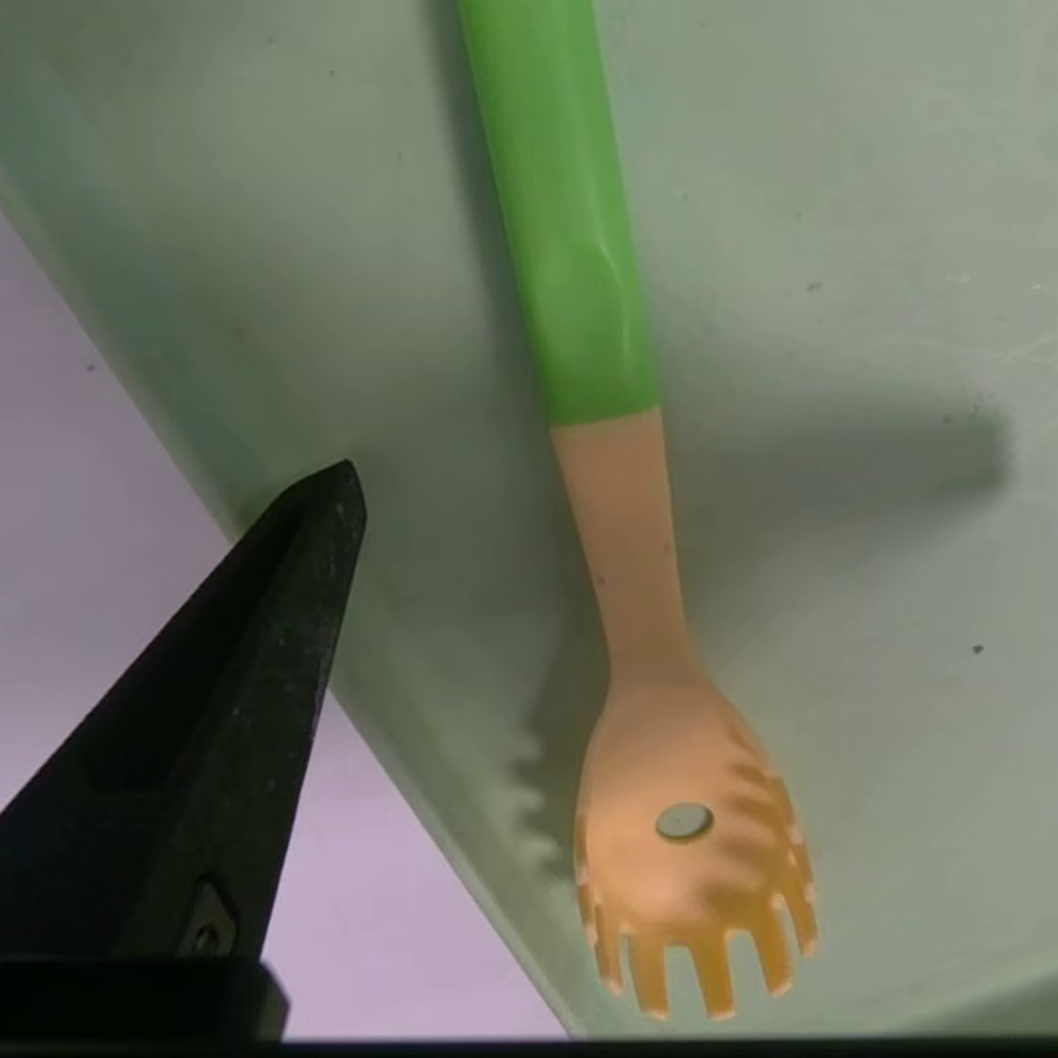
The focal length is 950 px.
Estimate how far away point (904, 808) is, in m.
0.160
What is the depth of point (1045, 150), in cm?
11.9
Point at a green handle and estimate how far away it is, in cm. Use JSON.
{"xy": [532, 46], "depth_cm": 9.7}
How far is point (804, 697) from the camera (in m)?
0.149
